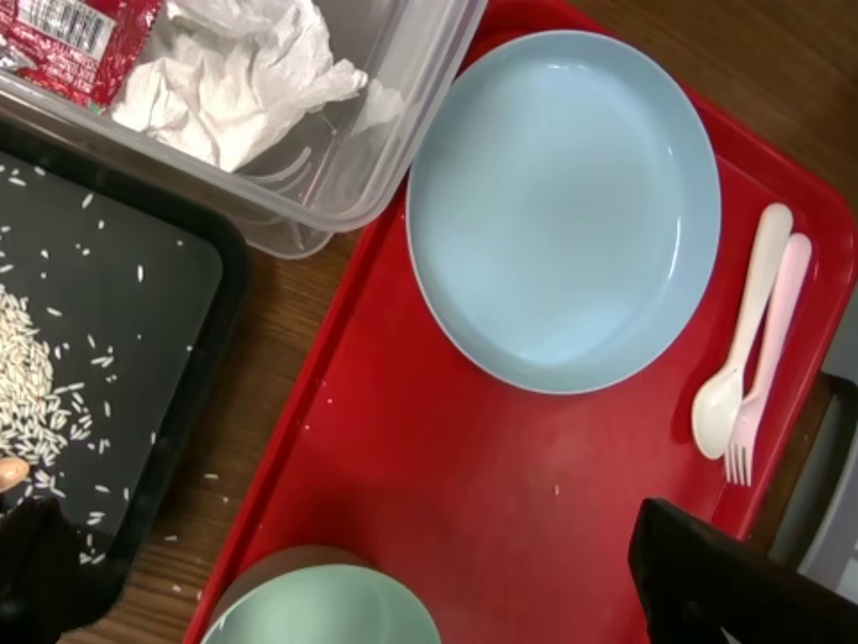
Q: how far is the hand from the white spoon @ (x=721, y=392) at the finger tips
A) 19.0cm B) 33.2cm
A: B
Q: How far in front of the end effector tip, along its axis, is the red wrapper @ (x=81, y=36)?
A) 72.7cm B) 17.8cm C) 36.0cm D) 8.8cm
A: B
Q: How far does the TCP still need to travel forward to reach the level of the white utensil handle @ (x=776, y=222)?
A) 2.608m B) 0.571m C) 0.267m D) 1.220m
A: C
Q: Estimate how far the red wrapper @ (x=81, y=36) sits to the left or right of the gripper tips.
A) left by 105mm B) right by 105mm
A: A
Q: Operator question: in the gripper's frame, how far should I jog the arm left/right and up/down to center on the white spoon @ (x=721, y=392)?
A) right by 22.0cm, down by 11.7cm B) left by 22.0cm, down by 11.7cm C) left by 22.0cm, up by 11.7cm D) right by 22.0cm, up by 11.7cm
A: A
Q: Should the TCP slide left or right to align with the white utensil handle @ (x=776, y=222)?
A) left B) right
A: B
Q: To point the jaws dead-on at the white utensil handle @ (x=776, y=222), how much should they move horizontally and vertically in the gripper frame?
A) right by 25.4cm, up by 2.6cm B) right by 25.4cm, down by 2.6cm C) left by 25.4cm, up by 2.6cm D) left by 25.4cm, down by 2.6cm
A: B
